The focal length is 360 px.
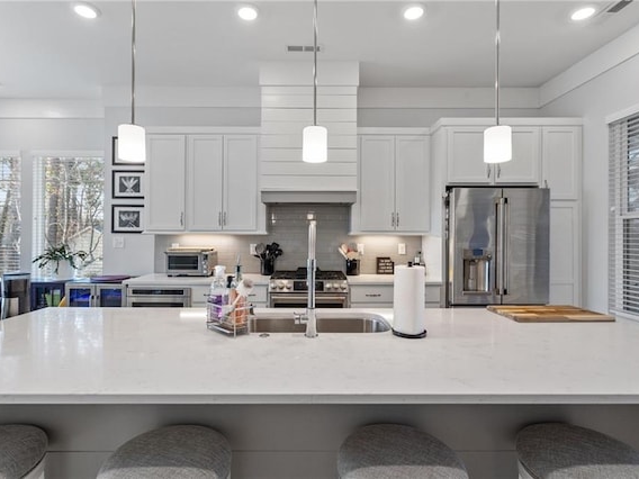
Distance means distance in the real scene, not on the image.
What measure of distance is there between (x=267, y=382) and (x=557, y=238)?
3.23 metres

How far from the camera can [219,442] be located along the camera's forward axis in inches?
46.9

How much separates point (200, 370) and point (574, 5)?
3197mm

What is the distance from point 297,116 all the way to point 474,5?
1.63 meters

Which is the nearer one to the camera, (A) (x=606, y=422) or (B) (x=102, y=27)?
(A) (x=606, y=422)

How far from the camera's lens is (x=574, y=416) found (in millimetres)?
1361

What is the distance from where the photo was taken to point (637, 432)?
4.50 feet

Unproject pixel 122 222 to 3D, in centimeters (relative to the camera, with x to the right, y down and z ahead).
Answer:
(-214, -19, 387)

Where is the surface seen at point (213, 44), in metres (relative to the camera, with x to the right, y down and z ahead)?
(-0.88, -1.62, 2.98)

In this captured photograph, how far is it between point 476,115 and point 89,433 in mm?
4140

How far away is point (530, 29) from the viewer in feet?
9.19

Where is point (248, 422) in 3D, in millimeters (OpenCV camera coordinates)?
(-265, 675, 1328)

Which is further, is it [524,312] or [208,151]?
[208,151]

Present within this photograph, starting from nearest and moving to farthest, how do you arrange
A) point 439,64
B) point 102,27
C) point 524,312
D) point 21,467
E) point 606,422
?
point 21,467 → point 606,422 → point 524,312 → point 102,27 → point 439,64

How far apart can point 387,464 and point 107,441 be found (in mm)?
1019

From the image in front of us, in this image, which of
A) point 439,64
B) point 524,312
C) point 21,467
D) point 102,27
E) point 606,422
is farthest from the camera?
point 439,64

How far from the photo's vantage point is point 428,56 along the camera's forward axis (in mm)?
3215

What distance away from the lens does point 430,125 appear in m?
3.90

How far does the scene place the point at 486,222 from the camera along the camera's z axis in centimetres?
311

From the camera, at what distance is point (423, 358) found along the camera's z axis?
1270mm

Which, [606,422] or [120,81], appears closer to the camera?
[606,422]

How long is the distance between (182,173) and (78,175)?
1645 mm

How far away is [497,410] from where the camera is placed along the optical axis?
135 cm
